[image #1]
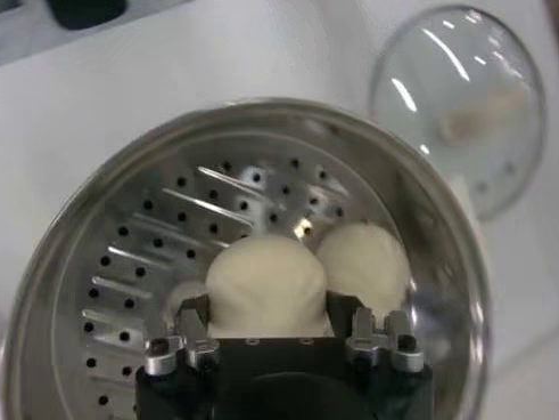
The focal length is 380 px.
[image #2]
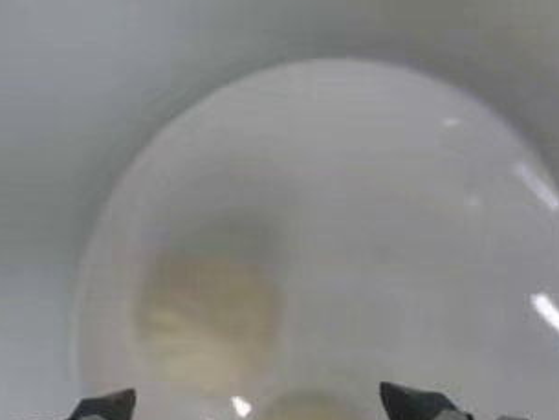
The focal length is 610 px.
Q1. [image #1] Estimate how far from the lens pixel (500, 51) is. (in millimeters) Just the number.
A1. 541

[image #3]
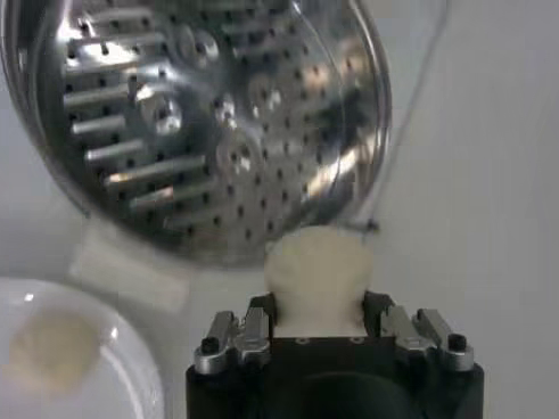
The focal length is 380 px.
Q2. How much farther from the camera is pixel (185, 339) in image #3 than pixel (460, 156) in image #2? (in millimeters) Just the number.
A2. 91

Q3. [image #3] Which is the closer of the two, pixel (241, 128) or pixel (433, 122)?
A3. pixel (241, 128)

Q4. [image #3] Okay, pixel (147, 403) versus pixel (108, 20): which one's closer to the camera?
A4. pixel (108, 20)

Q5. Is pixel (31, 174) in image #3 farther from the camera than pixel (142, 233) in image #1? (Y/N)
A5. Y

